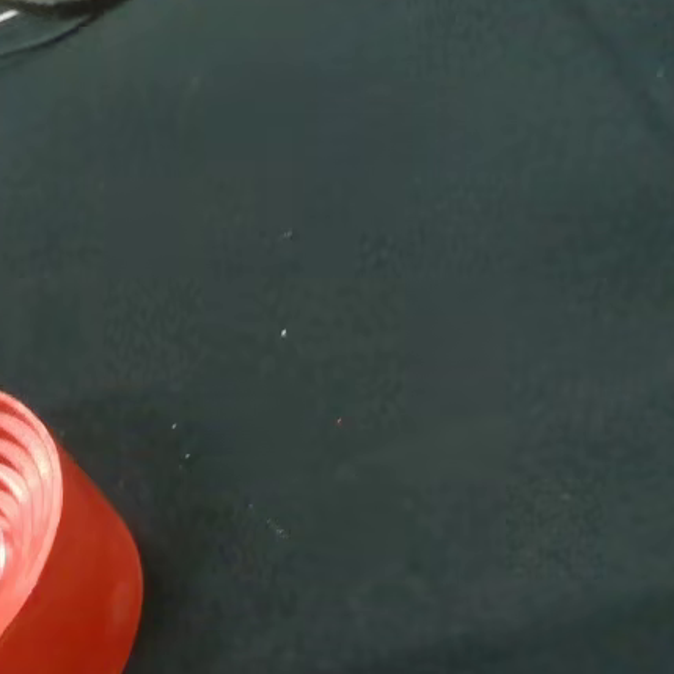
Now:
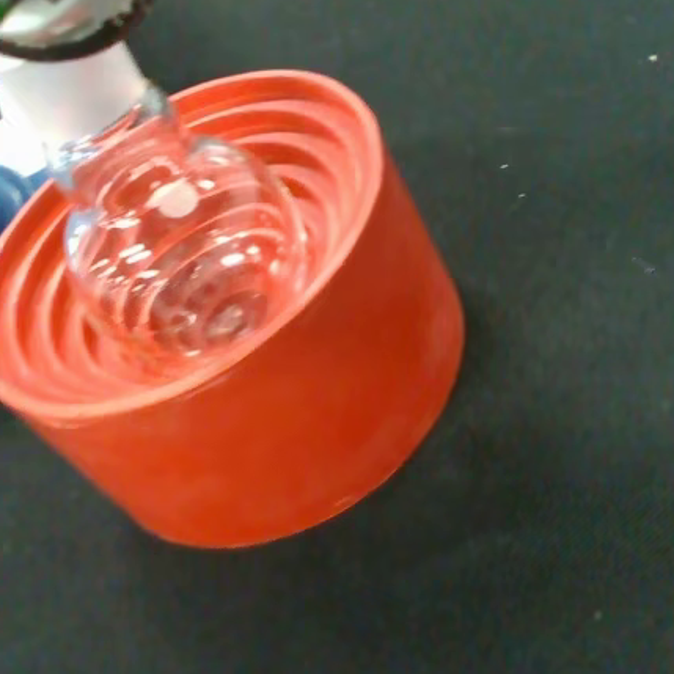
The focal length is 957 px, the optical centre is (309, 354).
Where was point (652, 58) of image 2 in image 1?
[283, 334]
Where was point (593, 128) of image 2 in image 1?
[240, 395]
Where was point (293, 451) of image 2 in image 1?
out of view
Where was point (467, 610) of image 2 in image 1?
out of view
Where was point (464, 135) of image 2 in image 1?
[140, 392]
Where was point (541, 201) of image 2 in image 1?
[202, 463]
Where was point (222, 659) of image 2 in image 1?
out of view
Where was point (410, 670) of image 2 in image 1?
out of view
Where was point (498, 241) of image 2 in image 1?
[169, 499]
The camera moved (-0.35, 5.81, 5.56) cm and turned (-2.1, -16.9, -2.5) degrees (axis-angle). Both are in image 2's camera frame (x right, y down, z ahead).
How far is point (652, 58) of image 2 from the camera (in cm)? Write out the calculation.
Match in image 1: (283, 334)
Lens distortion: small
With the camera's turn undone = (283, 334) rotated by (2.1, 16.9, 2.5) degrees = (573, 302)
Disparity in y = 302 − 58 = 244 px
Pixels from centre = 302 − 354 = -52 px
Depth = (focal length × move down − pixels from centre × move ahead) ÷ disparity = (957 × 5.81 − (-52) × 5.56) ÷ 244 = (5560.17 − (-289.12)) ÷ 244 = 5849.29 ÷ 244 = 24.0 cm
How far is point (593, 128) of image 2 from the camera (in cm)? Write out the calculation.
Match in image 1: (240, 395)
Lens distortion: small
With the camera's turn undone = (240, 395) rotated by (2.1, 16.9, 2.5) degrees = (525, 363)
Disparity in y = 363 − 128 = 235 px
Pixels from centre = 363 − 354 = 9 px
Depth = (focal length × move down − pixels from centre × move ahead) ÷ disparity = (957 × 5.81 − 9 × 5.56) ÷ 235 = (5560.17 − 50.04) ÷ 235 = 5510.13 ÷ 235 = 23.4 cm
